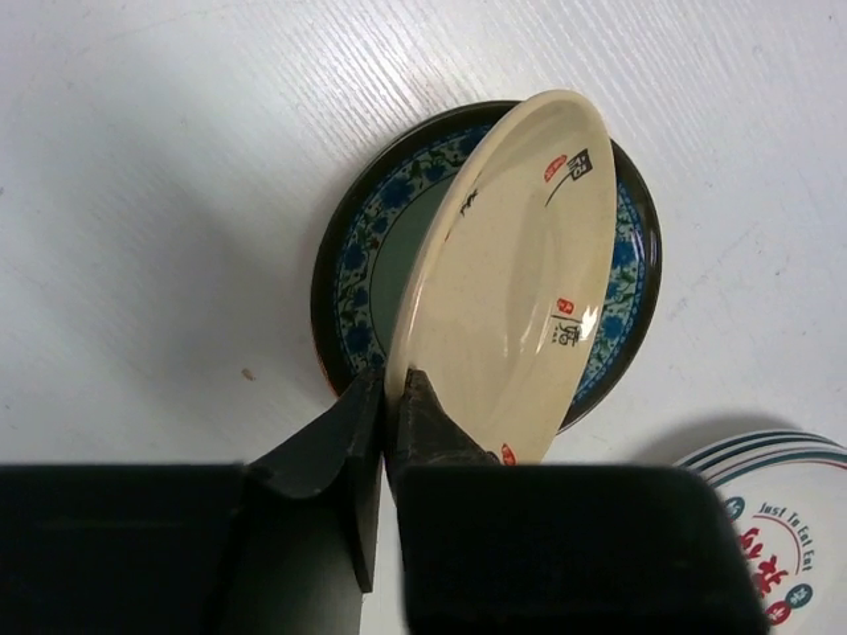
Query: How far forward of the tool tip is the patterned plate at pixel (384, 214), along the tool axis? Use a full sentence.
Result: The forward distance from the fingertips along the approach axis to the patterned plate at pixel (384, 214) is 8.2 cm.
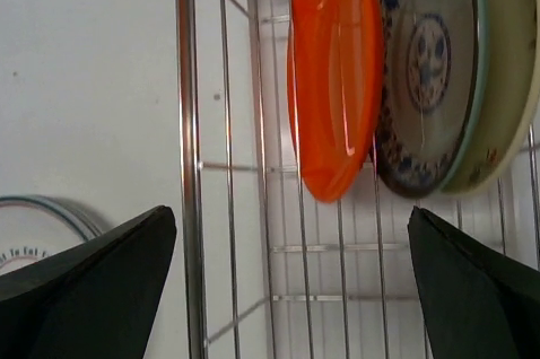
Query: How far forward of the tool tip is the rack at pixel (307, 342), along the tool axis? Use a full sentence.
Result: The forward distance from the fingertips along the approach axis to the rack at pixel (307, 342) is 3.0 cm.
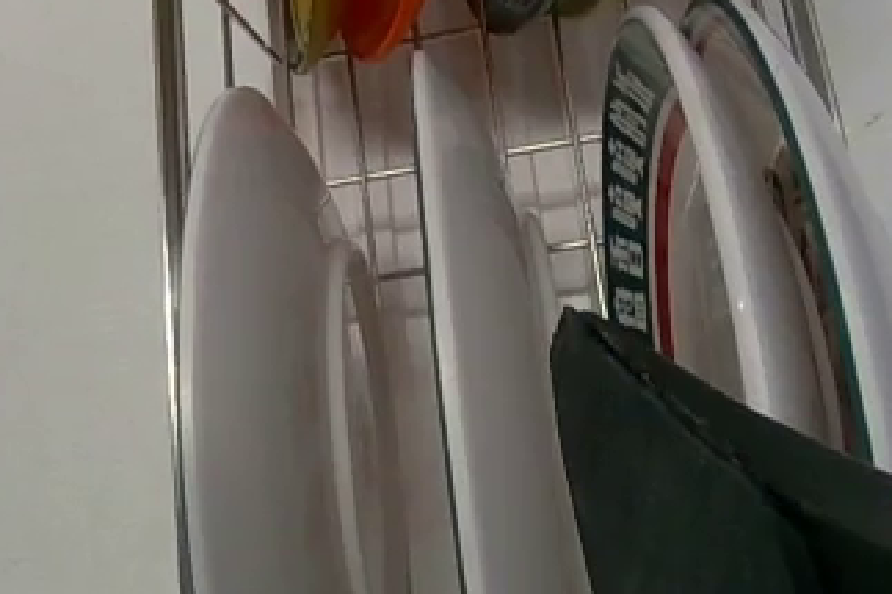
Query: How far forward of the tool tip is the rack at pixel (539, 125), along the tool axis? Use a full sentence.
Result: The forward distance from the fingertips along the approach axis to the rack at pixel (539, 125) is 20.8 cm.
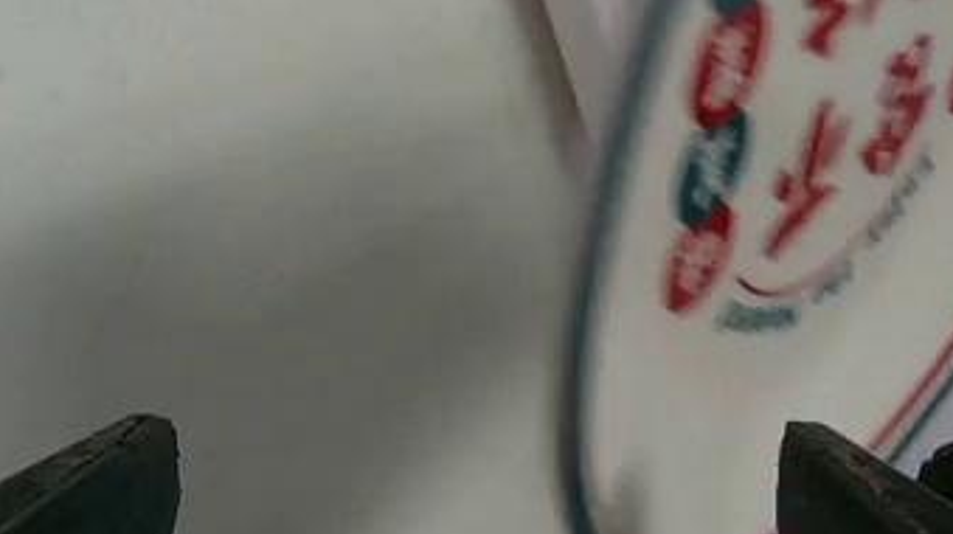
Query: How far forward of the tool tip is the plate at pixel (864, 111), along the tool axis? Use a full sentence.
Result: The forward distance from the fingertips along the approach axis to the plate at pixel (864, 111) is 6.9 cm.
